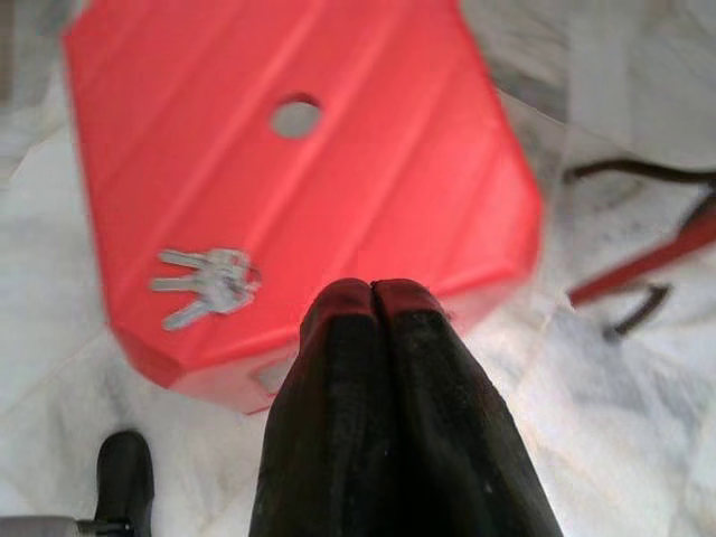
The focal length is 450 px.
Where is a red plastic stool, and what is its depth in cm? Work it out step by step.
Pixel: (408, 184)
Edges: (92, 218), (521, 155)
Size in pixels = sqrt((521 - 92)^2 + (218 - 155)^2) = 434 px
Real size ≈ 26.8 cm
Depth = focal length * real size / size in pixels = 450 * 26.8 / 434 = 27.8 cm
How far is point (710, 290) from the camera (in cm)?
70.9
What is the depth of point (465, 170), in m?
0.28
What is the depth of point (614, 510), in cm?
63.9
